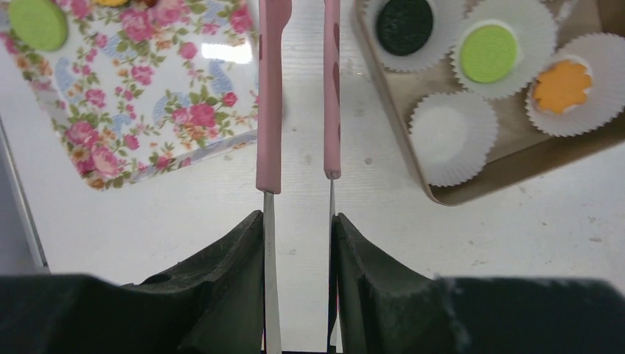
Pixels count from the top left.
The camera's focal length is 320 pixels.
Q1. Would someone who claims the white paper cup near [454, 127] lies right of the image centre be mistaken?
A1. no

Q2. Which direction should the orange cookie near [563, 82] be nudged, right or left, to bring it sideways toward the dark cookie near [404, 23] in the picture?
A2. left

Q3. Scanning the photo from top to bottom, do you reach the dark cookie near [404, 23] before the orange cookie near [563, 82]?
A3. yes

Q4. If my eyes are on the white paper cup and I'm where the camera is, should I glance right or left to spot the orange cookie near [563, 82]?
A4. right

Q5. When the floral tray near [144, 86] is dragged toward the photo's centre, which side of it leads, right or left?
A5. right

